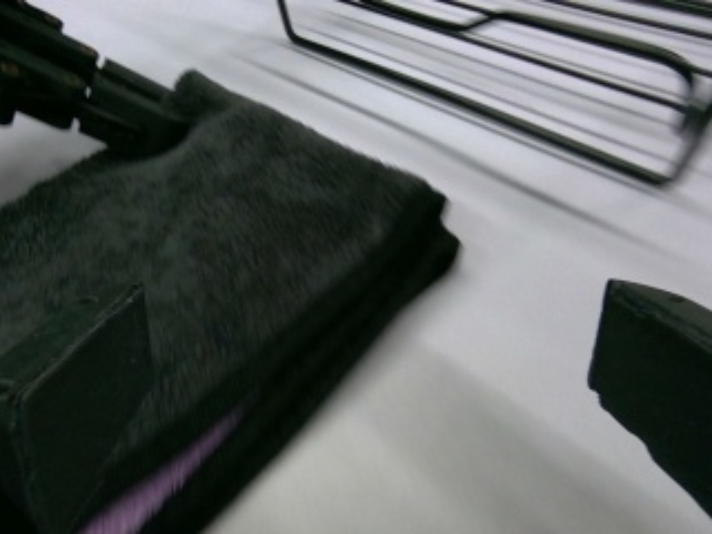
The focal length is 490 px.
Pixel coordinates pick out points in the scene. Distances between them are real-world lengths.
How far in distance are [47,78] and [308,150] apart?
9.8 cm

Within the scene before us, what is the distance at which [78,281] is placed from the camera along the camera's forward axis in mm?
162

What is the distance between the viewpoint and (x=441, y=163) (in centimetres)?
19.6

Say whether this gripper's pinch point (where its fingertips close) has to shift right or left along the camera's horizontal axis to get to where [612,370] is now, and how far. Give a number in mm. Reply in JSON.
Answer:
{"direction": "right", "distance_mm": 44}

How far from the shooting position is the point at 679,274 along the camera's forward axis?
0.511 ft

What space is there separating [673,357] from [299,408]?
95 mm

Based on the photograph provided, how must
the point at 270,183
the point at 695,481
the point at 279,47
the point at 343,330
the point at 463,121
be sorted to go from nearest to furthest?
the point at 695,481 < the point at 343,330 < the point at 270,183 < the point at 463,121 < the point at 279,47

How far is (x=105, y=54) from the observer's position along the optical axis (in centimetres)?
28.8

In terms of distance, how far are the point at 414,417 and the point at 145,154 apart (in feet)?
0.491

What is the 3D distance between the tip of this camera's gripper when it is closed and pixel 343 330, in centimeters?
3.6

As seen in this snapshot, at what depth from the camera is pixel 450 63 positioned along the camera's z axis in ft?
0.763

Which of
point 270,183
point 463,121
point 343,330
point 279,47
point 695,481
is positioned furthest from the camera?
point 279,47

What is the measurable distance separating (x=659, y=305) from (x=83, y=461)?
91 mm

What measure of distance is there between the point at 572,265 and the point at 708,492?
0.319 ft

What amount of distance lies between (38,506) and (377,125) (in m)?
0.189

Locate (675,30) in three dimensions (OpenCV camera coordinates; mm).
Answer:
(141, -105, 222)

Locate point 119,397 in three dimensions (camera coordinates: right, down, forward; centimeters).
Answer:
(-3.9, 2.1, 7.7)

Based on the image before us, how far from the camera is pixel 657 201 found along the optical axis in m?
0.172

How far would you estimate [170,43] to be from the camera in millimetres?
283

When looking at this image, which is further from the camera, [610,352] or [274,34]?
[274,34]

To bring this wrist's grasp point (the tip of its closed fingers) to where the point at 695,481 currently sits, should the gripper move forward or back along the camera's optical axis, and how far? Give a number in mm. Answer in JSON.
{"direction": "back", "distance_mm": 38}

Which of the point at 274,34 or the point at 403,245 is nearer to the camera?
the point at 403,245

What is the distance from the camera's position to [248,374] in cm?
13.4

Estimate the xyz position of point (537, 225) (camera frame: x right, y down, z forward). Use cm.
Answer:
(6.3, -1.4, 17.3)

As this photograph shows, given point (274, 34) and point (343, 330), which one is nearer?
point (343, 330)

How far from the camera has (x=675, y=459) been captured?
0.078m

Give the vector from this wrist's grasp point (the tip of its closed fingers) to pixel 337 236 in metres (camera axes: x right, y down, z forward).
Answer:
(-0.008, -0.016, 0.042)
